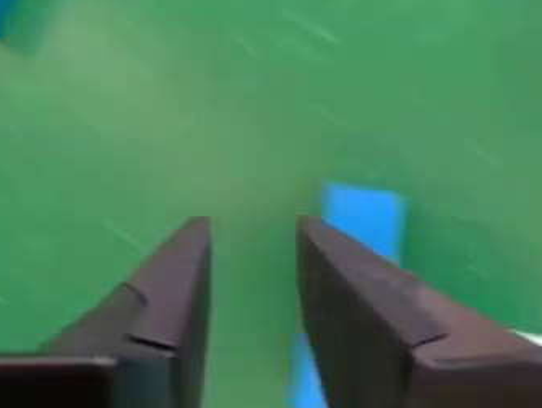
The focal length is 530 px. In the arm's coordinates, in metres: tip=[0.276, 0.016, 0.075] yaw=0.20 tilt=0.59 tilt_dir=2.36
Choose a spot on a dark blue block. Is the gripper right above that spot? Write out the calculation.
Dark blue block: at (356, 218)
Spot straight below the gripper: (325, 233)
Offset right in the picture ≈ 0.012 m
Offset up in the picture ≈ 0.006 m
Picture right, in the arm's axes = (cos(yaw), sin(yaw)) = (cos(0.20), sin(0.20)) = (0.980, 0.199)
Picture up, in the arm's axes = (-sin(yaw), cos(yaw)) = (-0.199, 0.980)
Move = offset right × picture right + offset up × picture up = 0.012 × (0.980, 0.199) + 0.006 × (-0.199, 0.980) = (0.011, 0.008) m
New position = tip + move = (0.276, 0.016) + (0.011, 0.008) = (0.287, 0.024) m
Length of the move = √(0.011² + 0.008²) = 0.014 m
Lined up (within 0.02 m)? 0.014 < 0.02, so yes
